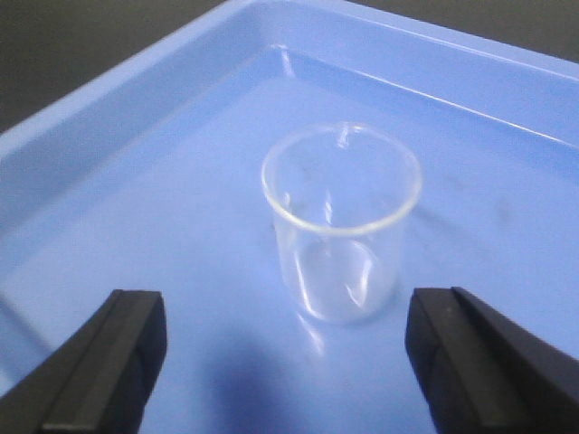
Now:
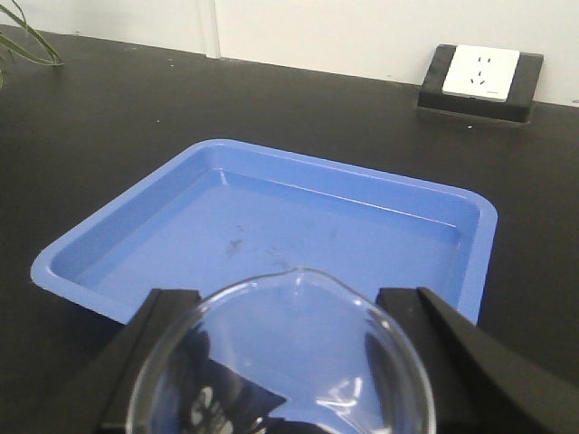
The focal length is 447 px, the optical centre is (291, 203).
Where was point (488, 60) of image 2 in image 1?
out of view
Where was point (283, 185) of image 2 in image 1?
[397, 89]
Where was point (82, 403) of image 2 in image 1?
on the gripper
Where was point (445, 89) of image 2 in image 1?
out of view
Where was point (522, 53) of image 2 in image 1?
out of view
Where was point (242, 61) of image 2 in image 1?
out of view
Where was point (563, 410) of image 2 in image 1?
on the gripper
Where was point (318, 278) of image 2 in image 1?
moved
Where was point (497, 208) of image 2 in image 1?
out of view
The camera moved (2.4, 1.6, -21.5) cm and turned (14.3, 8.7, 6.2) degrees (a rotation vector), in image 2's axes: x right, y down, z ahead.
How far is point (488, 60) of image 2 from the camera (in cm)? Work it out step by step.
In image 1: out of view, so can't triangulate
Depth ≈ 63.5 cm
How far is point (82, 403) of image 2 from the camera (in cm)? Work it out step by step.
In image 1: it moves with the camera, so can't triangulate
Depth ≈ 7.4 cm
